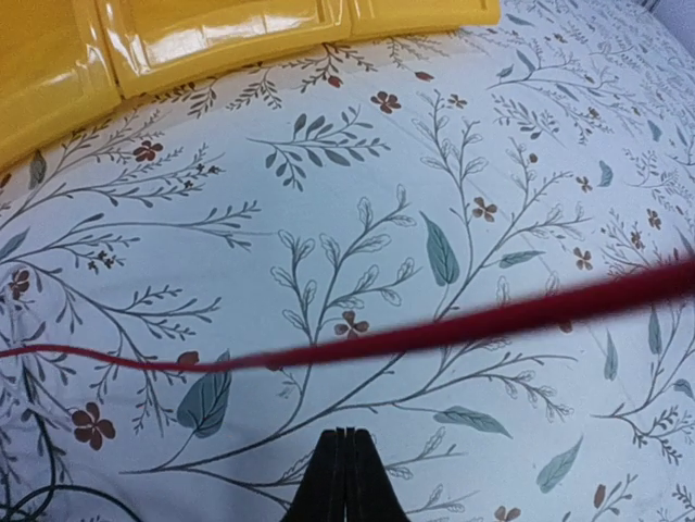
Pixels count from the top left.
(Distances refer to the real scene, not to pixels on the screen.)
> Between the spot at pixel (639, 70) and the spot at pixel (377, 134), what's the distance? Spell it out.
thirty-seven centimetres
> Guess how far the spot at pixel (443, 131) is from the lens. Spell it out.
nineteen centimetres
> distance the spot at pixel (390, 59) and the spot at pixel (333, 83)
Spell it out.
five centimetres
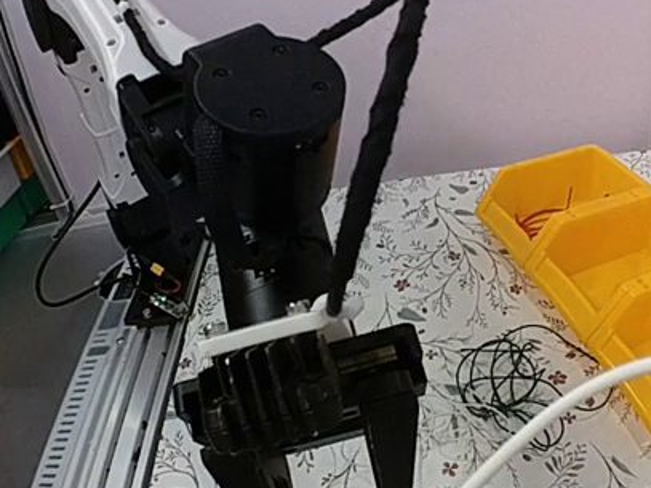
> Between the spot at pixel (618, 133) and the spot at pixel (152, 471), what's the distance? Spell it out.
eighty-two centimetres
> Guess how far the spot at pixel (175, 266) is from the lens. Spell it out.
sixty-seven centimetres
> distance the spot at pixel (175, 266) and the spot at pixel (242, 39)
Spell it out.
fifty centimetres
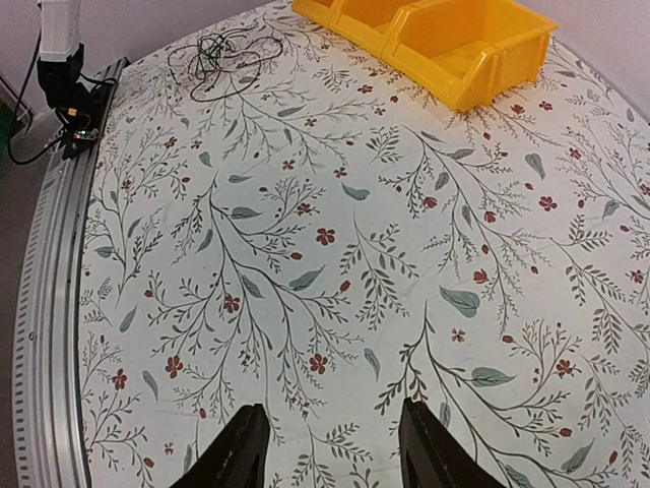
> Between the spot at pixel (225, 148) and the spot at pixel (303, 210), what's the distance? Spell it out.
thirteen centimetres
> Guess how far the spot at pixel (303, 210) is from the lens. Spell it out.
thirty-one centimetres
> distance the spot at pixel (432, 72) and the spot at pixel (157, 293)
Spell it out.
thirty-four centimetres
